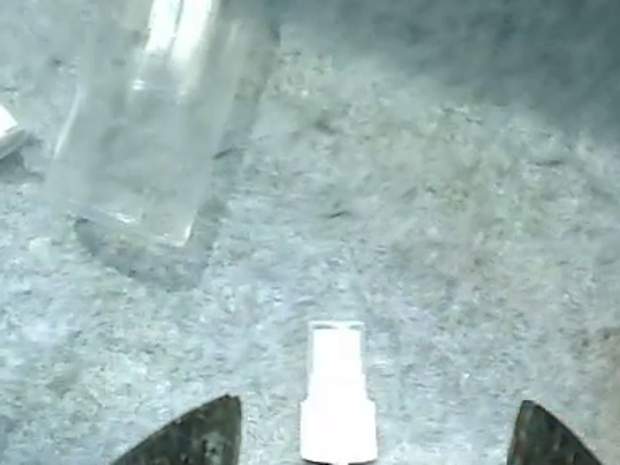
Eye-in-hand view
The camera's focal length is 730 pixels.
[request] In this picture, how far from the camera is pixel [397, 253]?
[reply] Around 230 mm
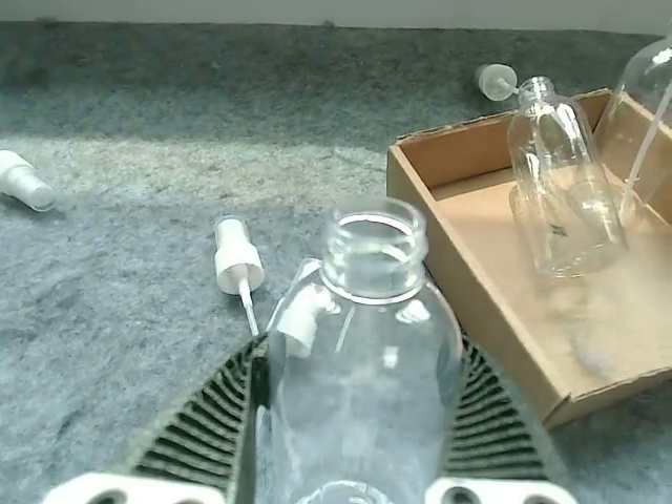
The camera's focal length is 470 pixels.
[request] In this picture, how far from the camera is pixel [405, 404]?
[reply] Around 100 mm
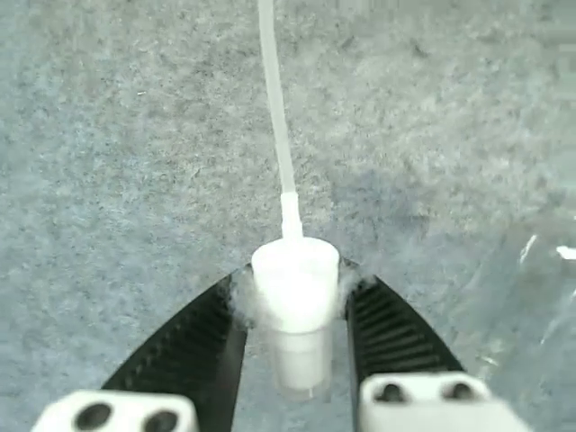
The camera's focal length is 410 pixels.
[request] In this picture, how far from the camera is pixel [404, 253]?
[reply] Around 208 mm
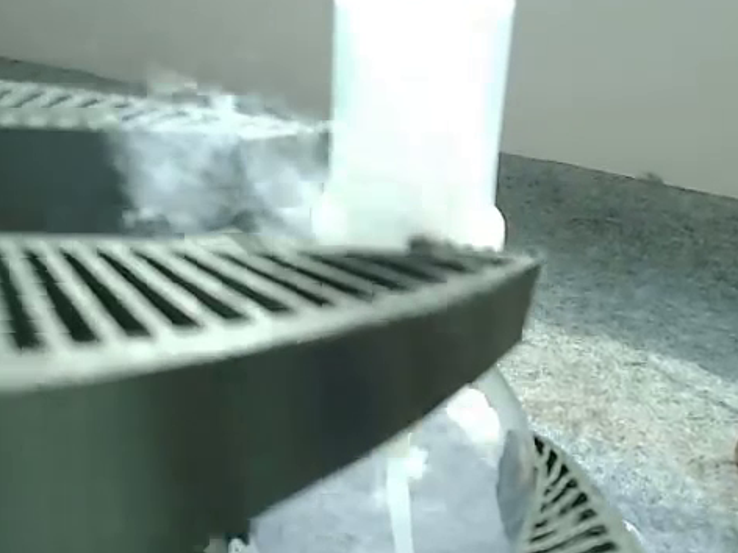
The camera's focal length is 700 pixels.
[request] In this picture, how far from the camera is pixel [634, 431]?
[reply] Around 269 mm
